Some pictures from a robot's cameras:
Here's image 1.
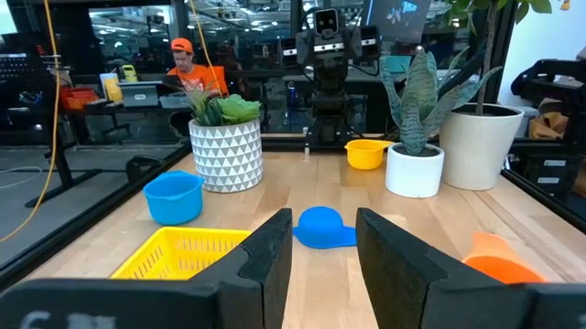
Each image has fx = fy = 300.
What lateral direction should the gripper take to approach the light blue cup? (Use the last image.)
left
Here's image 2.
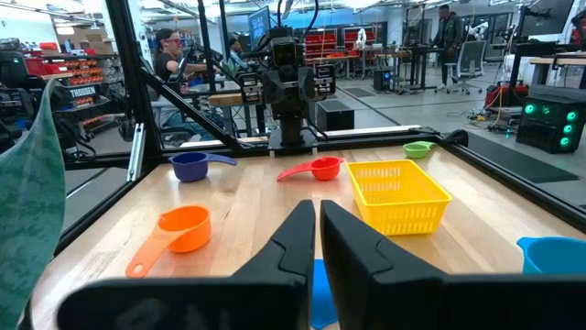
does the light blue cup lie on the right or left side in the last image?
right
